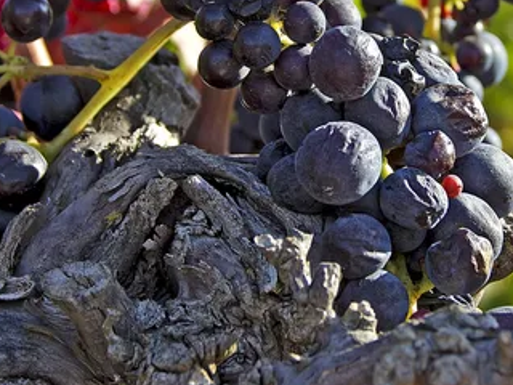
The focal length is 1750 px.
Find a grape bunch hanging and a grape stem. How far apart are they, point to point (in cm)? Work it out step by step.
Grape bunch hanging: at (391, 143), depth ≈ 28.5 cm
Grape stem: at (109, 84), depth ≈ 31.8 cm
Offset in the image plane ≈ 5.3 cm
Depth offset = 31.8 - 28.5 = 3.3 cm
Total distance = √(offset in the image plane² + depth offset²) = √(5.3² + 3.3²) = 6.2 cm
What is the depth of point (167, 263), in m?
0.29
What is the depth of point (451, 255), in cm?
27.9
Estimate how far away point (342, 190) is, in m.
0.28
